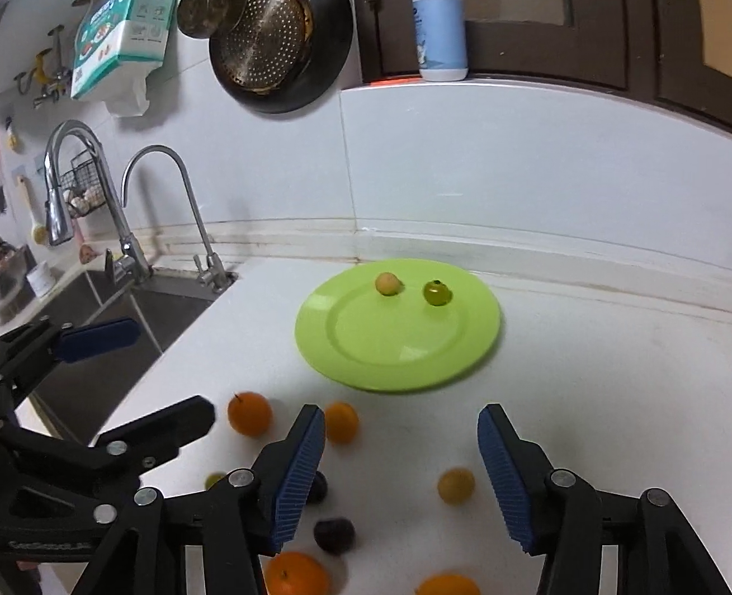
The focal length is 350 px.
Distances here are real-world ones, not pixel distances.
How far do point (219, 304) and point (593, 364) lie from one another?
478 millimetres

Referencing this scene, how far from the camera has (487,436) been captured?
0.325 ft

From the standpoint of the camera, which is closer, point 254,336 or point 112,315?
point 254,336

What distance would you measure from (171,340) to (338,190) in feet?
1.034

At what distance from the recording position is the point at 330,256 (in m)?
0.522

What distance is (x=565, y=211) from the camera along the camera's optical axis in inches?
14.26

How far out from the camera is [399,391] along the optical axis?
280mm

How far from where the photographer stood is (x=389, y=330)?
366 mm

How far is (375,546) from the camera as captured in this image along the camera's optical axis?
0.617 feet

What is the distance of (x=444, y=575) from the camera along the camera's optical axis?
14.8cm

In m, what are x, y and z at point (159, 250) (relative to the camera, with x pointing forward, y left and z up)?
(0.689, 0.479, 0.113)

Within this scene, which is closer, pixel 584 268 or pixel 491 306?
pixel 491 306

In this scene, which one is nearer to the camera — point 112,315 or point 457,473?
point 457,473

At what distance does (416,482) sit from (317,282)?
1.031 feet

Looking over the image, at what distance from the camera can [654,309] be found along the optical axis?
0.330 metres

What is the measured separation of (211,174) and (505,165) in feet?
1.535

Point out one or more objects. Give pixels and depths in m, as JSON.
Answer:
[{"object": "small tan fruit", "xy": [387, 284], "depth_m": 0.409}, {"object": "green plate", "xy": [397, 365], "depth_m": 0.319}, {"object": "small green fruit", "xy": [437, 292], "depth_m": 0.378}, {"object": "yellow fruit", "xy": [456, 485], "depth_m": 0.199}]

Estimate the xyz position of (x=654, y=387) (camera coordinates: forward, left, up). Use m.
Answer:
(0.241, -0.281, -0.085)
